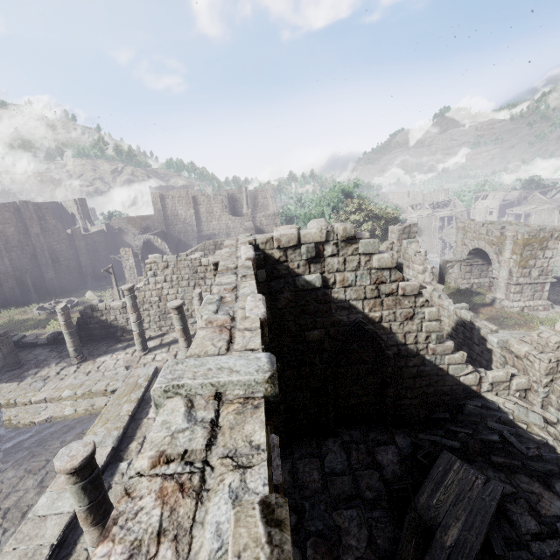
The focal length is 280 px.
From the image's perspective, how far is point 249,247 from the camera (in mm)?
5789

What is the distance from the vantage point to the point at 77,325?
1741cm

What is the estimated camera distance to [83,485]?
15.8ft

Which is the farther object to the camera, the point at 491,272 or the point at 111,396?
the point at 491,272

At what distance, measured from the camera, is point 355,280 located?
306 inches

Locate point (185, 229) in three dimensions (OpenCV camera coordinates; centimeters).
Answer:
(-1596, -846, 4706)

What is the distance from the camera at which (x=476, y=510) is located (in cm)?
636

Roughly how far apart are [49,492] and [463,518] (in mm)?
10867

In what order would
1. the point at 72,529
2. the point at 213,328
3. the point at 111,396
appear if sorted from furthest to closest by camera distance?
the point at 111,396, the point at 72,529, the point at 213,328

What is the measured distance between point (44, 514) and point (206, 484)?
10149mm

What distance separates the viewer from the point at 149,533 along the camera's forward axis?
999 mm

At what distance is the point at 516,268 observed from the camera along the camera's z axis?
19734mm

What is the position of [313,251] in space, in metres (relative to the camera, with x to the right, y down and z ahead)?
(0.88, -0.74, 7.31)

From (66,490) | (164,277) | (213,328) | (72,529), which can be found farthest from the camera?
(164,277)

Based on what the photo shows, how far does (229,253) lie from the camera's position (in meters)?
5.95

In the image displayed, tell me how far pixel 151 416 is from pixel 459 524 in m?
10.2

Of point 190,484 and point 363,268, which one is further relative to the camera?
point 363,268

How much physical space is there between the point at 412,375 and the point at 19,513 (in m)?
12.3

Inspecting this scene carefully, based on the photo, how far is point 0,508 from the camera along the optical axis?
8.22 m

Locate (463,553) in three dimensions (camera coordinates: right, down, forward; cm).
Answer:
(386, 576, 590)

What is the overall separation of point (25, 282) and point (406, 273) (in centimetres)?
4383

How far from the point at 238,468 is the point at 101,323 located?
19.7 meters

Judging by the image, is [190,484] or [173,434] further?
[173,434]
